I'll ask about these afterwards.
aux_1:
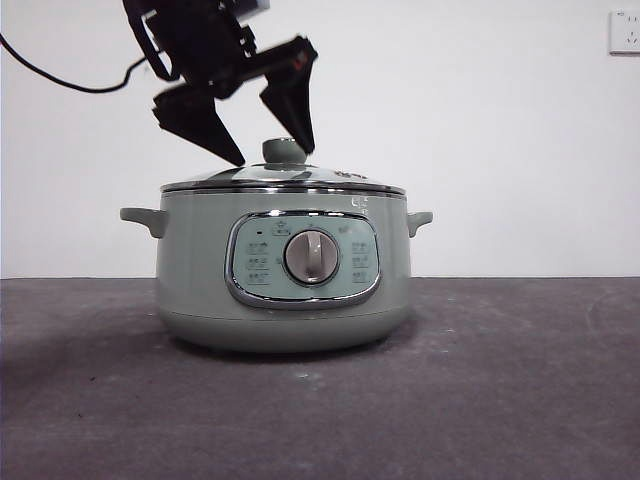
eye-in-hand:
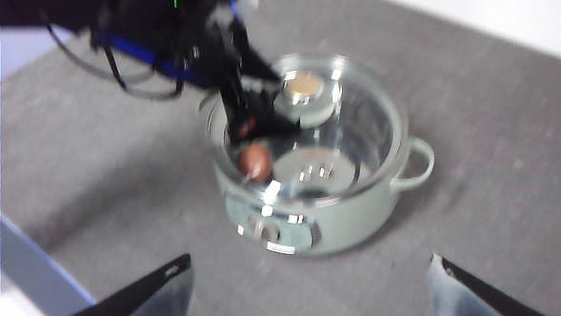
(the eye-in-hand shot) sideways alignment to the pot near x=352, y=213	4.5 cm to the right
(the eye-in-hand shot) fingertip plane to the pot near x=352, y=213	31.2 cm
